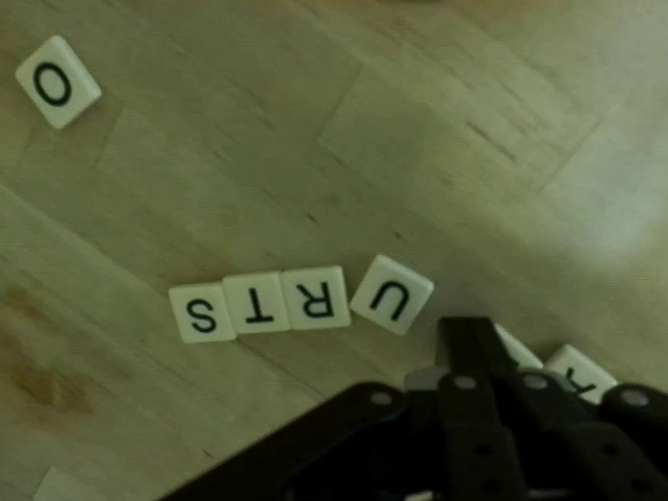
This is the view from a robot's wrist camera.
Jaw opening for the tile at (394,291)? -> 0.7 inches
